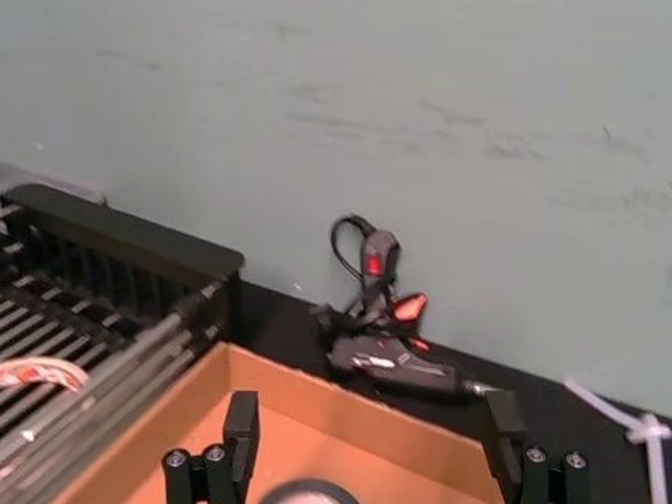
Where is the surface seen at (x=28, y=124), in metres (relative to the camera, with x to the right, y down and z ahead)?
(-0.296, -0.123, 0.539)

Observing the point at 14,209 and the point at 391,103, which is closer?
the point at 391,103

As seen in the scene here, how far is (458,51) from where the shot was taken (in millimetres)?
329

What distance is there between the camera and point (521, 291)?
38.3 centimetres

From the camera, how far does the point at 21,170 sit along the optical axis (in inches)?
22.40

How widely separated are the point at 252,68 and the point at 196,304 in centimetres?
17.6

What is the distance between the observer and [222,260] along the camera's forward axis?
365 mm

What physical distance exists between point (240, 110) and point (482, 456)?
289 mm

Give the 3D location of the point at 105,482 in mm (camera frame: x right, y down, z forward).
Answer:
(-117, 117, 286)

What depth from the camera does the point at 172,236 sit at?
1.284ft

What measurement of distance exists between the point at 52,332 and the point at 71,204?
0.097 metres

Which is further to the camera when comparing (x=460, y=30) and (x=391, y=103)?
(x=391, y=103)

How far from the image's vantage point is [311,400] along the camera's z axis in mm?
353

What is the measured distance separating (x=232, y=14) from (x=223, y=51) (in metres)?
0.027

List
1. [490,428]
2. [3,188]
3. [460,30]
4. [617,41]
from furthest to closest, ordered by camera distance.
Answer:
[3,188] > [460,30] > [617,41] > [490,428]

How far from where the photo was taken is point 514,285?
38.3 cm

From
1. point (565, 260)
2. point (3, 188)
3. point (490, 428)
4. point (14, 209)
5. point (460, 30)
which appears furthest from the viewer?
point (3, 188)

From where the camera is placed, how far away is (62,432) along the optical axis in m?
0.263

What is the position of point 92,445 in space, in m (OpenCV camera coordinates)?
(-0.122, 0.097, 0.283)

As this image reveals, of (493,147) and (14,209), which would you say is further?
(14,209)

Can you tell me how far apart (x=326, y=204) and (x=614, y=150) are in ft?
0.657

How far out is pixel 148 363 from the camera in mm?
311

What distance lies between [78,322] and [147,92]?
0.189 m
